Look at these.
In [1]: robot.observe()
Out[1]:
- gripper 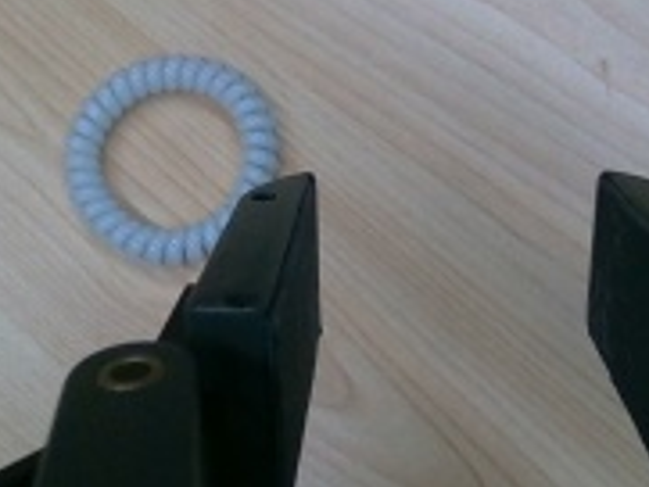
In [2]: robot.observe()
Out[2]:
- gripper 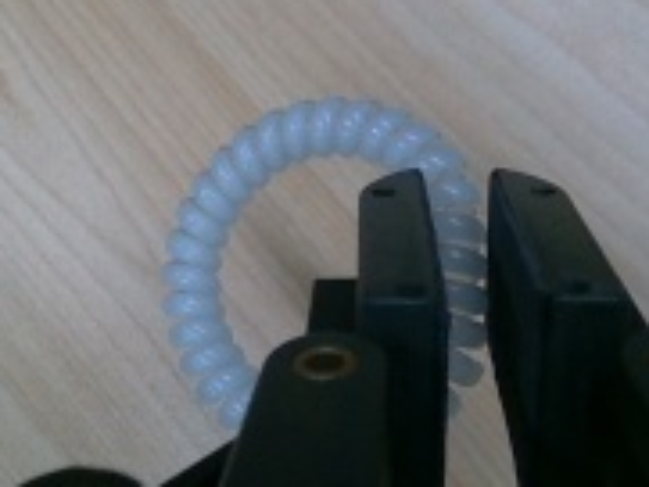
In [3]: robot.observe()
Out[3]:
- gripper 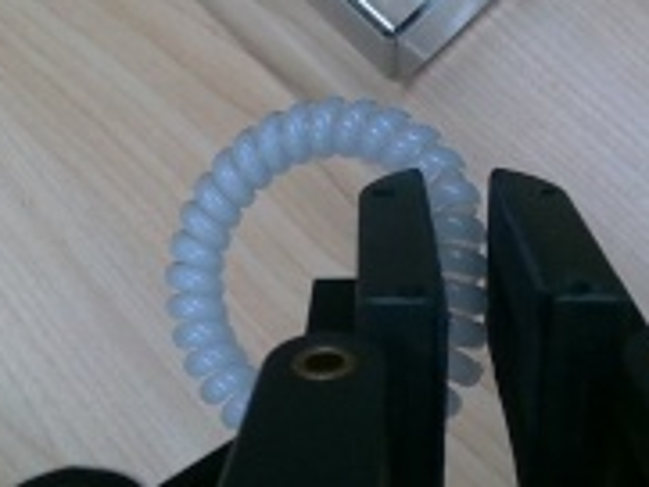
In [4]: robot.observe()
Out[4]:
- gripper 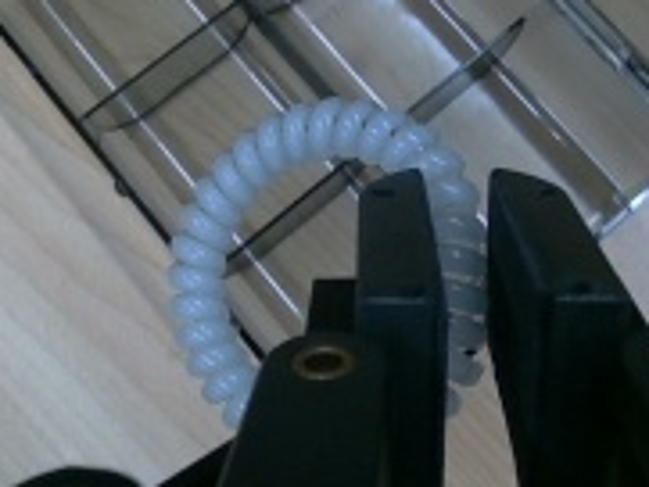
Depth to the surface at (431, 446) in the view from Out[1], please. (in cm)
18.5 cm.
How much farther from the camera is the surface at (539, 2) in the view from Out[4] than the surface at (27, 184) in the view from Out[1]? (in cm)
3.8 cm.
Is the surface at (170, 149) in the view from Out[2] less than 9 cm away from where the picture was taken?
No.
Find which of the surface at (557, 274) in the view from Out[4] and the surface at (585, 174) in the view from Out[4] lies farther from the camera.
The surface at (585, 174) in the view from Out[4].
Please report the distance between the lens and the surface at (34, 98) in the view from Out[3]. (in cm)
23.9 cm.
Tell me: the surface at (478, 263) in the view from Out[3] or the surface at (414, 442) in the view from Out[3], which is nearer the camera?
The surface at (414, 442) in the view from Out[3].
